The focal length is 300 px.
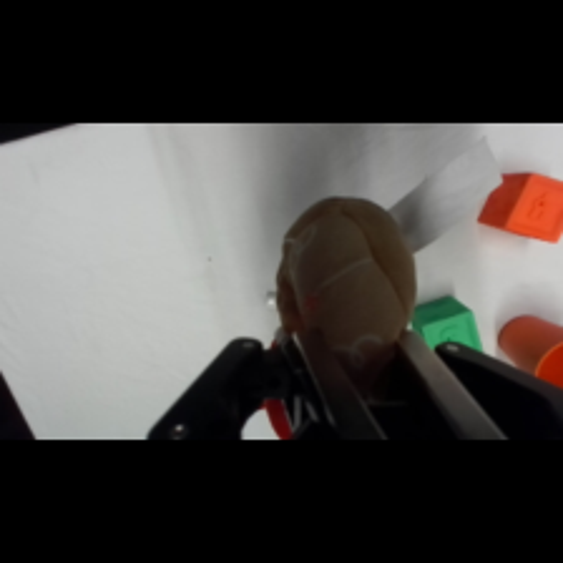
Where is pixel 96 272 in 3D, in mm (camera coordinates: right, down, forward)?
(-247, -17, 404)

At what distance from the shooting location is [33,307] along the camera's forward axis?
425mm

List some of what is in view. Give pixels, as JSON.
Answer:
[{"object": "potato", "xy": [348, 270]}]

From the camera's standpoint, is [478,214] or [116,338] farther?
[116,338]

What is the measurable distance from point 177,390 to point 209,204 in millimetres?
276

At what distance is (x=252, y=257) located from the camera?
1.264ft

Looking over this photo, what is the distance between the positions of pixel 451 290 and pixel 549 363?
0.135 metres

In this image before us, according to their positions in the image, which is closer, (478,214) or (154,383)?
(478,214)

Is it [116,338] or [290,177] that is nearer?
[290,177]

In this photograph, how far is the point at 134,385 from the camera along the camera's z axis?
0.452 metres

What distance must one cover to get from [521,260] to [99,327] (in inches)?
21.90

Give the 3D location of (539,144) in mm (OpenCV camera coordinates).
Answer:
(278, -153, 330)

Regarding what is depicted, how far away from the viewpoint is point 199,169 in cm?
35.9

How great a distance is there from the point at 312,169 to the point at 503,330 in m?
0.313

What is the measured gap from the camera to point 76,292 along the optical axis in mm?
414

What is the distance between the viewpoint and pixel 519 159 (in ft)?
1.100

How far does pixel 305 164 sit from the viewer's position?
0.350 metres

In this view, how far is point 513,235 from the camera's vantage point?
35.8 cm
